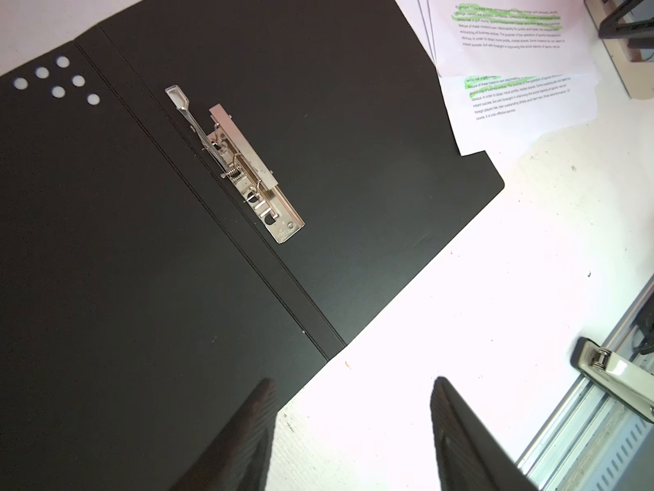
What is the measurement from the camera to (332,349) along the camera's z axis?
252 mm

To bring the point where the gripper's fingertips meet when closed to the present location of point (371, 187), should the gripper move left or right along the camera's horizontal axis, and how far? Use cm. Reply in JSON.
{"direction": "right", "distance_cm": 3.7}

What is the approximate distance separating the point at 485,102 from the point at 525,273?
18.4 centimetres

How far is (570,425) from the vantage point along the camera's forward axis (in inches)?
11.89

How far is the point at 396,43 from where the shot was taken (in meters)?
0.266

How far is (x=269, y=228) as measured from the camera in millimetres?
243

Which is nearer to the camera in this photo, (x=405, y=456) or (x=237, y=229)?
(x=237, y=229)

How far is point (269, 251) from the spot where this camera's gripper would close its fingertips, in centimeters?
16.5

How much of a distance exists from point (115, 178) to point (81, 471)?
0.202 m

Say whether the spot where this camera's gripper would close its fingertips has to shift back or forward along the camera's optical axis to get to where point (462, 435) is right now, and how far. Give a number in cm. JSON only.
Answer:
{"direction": "back", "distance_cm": 2.7}

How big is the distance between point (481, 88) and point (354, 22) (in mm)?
150

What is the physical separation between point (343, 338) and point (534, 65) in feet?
1.181

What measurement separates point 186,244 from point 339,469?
230mm

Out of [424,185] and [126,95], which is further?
[424,185]

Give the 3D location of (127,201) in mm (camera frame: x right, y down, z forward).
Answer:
(-151, -31, 225)

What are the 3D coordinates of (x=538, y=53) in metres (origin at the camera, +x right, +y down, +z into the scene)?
(0.249, -0.210, 0.298)

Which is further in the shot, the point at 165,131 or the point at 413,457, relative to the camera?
the point at 413,457

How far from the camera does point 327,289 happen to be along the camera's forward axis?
0.825ft

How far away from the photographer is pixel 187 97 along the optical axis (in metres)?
0.233

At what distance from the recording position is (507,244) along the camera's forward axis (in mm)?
289

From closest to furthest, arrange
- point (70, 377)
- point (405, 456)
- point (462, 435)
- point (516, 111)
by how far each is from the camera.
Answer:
point (462, 435) < point (70, 377) < point (405, 456) < point (516, 111)

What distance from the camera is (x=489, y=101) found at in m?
0.285

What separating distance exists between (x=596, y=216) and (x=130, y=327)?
0.501 metres

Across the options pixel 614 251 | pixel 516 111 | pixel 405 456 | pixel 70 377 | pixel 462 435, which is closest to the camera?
pixel 462 435

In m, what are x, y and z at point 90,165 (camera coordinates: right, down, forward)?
(-0.175, -0.056, 0.221)

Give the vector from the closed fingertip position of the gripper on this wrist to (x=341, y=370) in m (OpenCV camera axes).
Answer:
(0.008, 0.058, 0.160)

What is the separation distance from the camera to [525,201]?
29.3cm
